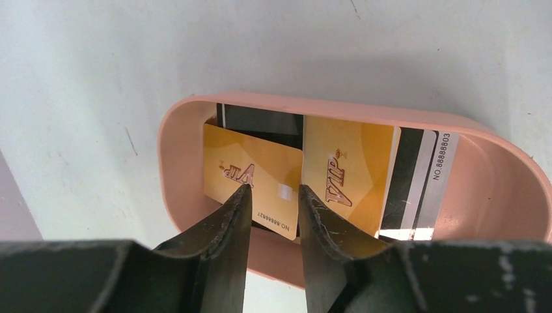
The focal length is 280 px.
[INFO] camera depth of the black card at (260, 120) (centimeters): 16
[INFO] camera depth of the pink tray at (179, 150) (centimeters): 17
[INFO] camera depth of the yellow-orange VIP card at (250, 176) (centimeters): 16
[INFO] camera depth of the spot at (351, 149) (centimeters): 14
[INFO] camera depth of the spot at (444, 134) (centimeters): 13
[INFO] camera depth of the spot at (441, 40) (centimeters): 13
